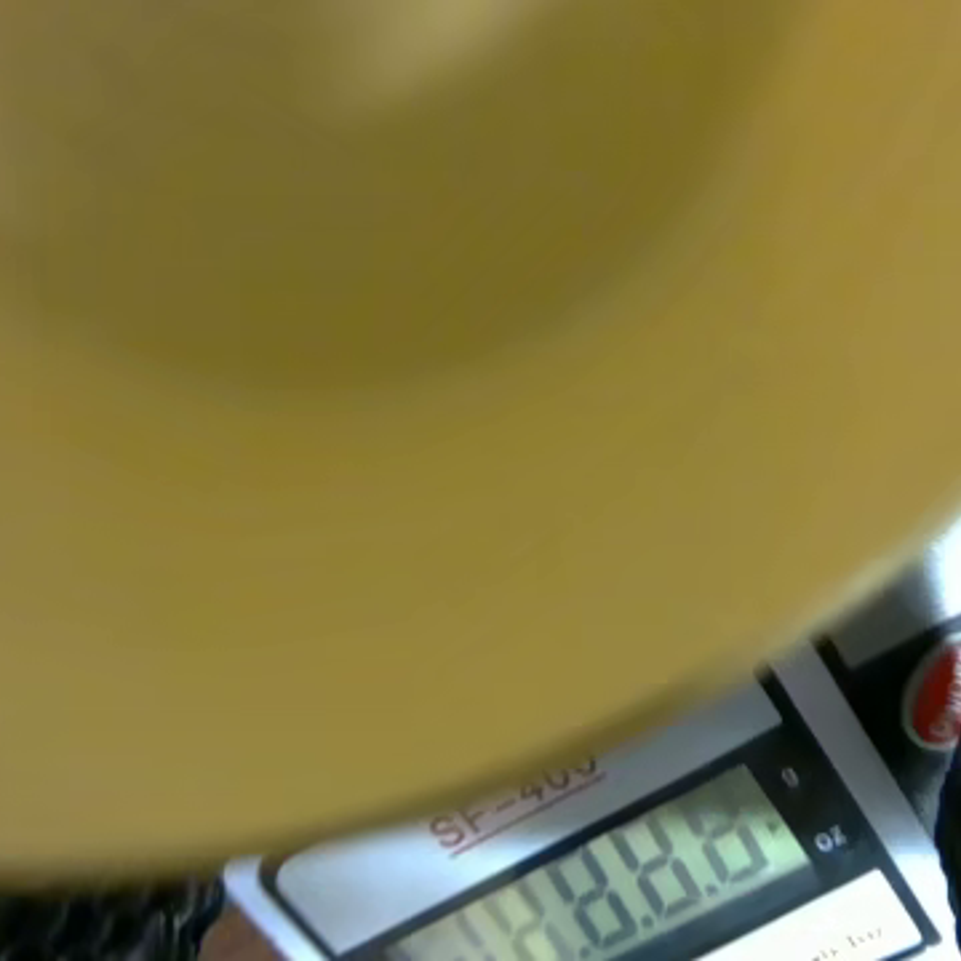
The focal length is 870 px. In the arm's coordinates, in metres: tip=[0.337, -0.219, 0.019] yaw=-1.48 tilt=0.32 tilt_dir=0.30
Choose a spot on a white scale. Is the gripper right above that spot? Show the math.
White scale: at (722, 842)
Going straight down, the gripper lands at: (584, 760)
Error right in the image ≈ 0.016 m
Error up in the image ≈ -0.011 m
Image right, in the arm's axes = (cos(yaw), sin(yaw)) = (cos(-1.48), sin(-1.48)) = (0.091, -0.996)
Image up, in the arm's axes = (-sin(yaw), cos(yaw)) = (0.996, 0.091)
Move = error right × image right + error up × image up = 0.016 × (0.091, -0.996) + (-0.011) × (0.996, 0.091) = (-0.009, -0.017) m
Goal = tip + move = (0.337, -0.219) + (-0.009, -0.017) = (0.328, -0.236) m
Distance to move = √((-0.009)² + (-0.017)²) = 0.019 m
Lined up (within 0.02 m)? 0.019 < 0.02, so yes
